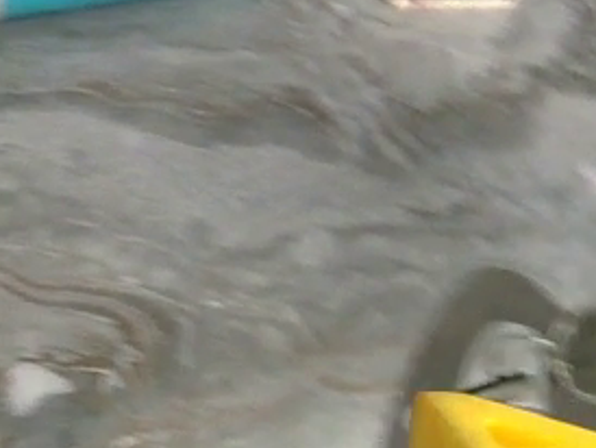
Input: Checking: how far is pixel [481, 51] from my camera right now?
(a) 253 mm
(b) 500 mm
(c) 128 mm
Output: b
Input: What's nearer the camera in this picture, pixel [553, 190] or pixel [31, 322]?
(a) pixel [553, 190]
(b) pixel [31, 322]
Output: b
Input: Straight-line distance, pixel [481, 51] to pixel [396, 196]?
(a) 142 mm
(b) 74 mm
Output: a
Input: In this picture, how far from the camera is pixel [225, 101]?
(a) 408 mm
(b) 633 mm
Output: a
Input: Are the camera and pixel [396, 196] more than 800 mm apart?
(a) Yes
(b) No
Output: b
Input: From where this photo was taken, how far away is pixel [309, 283]?
(a) 1472 mm
(b) 356 mm
(c) 724 mm
Output: b
Input: Tell me the distance from the camera to pixel [536, 259].
(a) 406 mm
(b) 277 mm
(c) 594 mm
(d) 189 mm
Output: a
